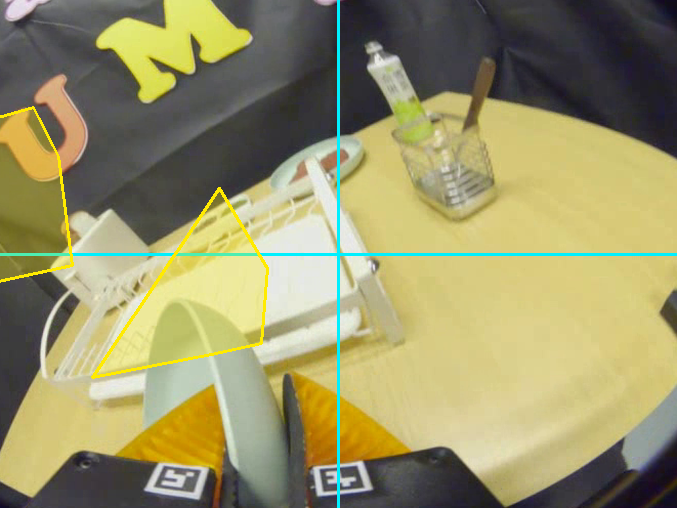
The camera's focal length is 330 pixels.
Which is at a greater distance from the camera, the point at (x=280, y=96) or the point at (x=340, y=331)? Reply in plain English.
Comparing the point at (x=280, y=96) with the point at (x=340, y=331), the object at greater depth is the point at (x=280, y=96).
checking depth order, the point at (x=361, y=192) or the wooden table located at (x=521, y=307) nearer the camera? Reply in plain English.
Comparing how far the point at (x=361, y=192) and the wooden table located at (x=521, y=307) are from the camera, the nearer is the wooden table located at (x=521, y=307).
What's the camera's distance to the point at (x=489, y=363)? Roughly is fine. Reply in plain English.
The distance between the lens and the point at (x=489, y=363) is 8 inches.
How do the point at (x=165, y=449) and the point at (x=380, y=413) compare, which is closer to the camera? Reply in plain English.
When the point at (x=165, y=449) and the point at (x=380, y=413) are compared by distance to the camera, the closer is the point at (x=165, y=449).
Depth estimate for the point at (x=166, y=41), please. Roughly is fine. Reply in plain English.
The camera depth at the point at (x=166, y=41) is 22 inches.
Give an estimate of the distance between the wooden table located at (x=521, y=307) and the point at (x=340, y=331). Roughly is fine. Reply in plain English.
Between the wooden table located at (x=521, y=307) and the point at (x=340, y=331), the distance is 6 inches.
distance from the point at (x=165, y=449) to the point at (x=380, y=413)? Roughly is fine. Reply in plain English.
The direct distance between the point at (x=165, y=449) and the point at (x=380, y=413) works out to 7 inches.
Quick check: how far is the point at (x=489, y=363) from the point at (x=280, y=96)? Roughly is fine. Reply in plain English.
A string stretched from the point at (x=489, y=363) to the point at (x=280, y=96) would measure 31 inches.
